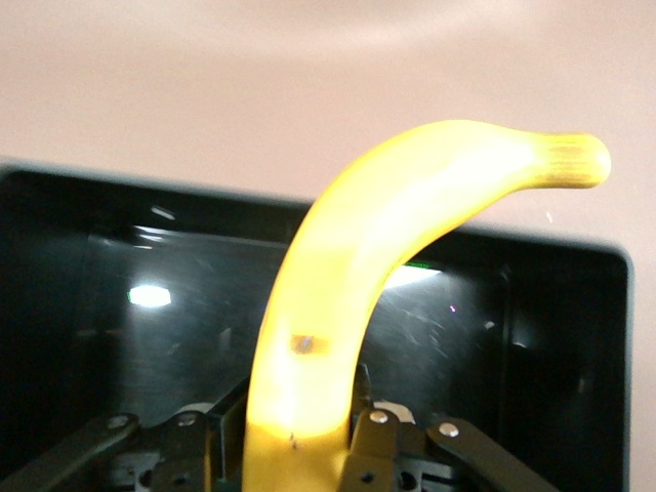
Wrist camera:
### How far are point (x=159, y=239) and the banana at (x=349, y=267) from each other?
209 mm

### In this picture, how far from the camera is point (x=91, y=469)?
96 mm

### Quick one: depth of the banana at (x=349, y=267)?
114 mm

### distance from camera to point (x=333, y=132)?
303 mm

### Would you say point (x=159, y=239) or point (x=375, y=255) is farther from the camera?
Point (x=159, y=239)

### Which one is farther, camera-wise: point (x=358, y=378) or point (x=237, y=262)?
Point (x=237, y=262)

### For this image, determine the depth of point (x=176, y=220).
255 mm

